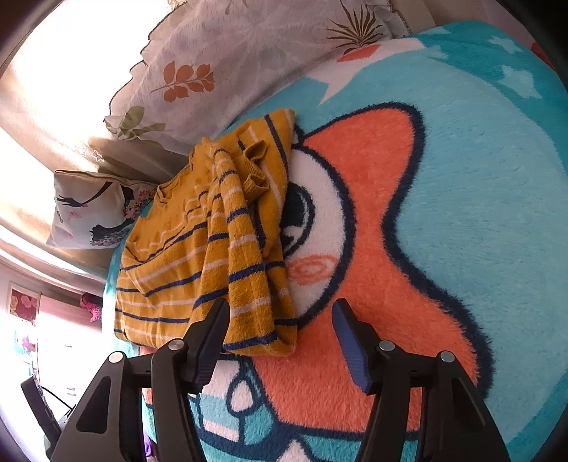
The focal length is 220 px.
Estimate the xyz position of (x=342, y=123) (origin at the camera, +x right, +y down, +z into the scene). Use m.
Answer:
(0.055, -0.109, 0.170)

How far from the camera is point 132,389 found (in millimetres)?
52

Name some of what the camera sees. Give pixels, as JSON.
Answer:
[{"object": "blanket", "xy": [479, 178]}]

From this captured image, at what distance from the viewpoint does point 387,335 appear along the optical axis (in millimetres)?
103

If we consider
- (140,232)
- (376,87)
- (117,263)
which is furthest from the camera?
(117,263)

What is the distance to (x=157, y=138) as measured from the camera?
313 millimetres

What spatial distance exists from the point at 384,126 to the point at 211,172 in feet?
0.614

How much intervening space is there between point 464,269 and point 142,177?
589 millimetres

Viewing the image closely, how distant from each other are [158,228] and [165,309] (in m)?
0.129

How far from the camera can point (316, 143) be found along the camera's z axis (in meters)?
0.183

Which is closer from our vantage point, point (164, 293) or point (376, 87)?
point (376, 87)

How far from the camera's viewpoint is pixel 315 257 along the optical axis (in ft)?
0.488

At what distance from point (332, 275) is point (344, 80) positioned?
0.690 ft

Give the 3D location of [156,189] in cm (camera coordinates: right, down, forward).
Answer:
(-31.2, -13.7, 47.3)

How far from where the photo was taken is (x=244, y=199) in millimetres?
158

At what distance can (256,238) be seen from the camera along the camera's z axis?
14.8 cm

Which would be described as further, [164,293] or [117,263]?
[117,263]

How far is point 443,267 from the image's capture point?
9.4 centimetres
